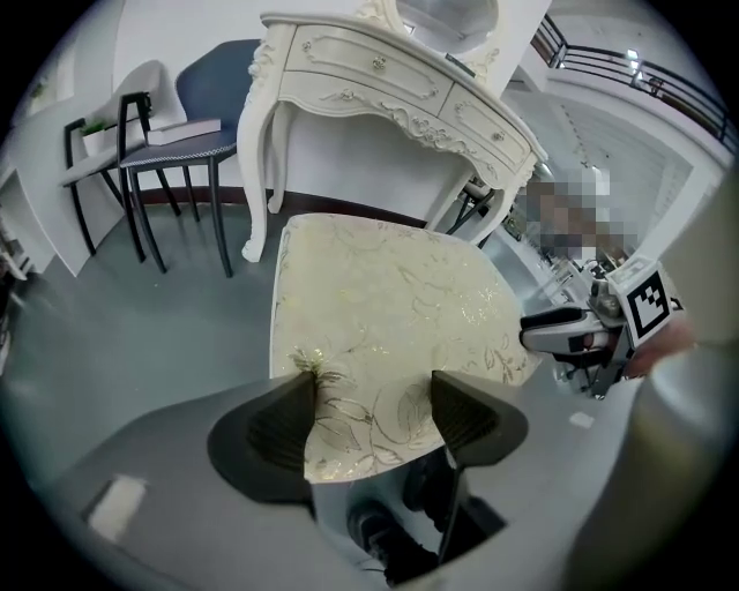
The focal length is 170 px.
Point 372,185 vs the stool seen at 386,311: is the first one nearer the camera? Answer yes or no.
no
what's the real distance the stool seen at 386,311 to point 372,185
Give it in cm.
around 95.7 centimeters
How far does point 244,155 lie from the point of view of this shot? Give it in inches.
around 12.3 inches
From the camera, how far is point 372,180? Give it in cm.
around 83.8 centimeters
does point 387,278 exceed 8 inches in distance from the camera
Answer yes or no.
no
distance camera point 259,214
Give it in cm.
around 48.3 centimeters
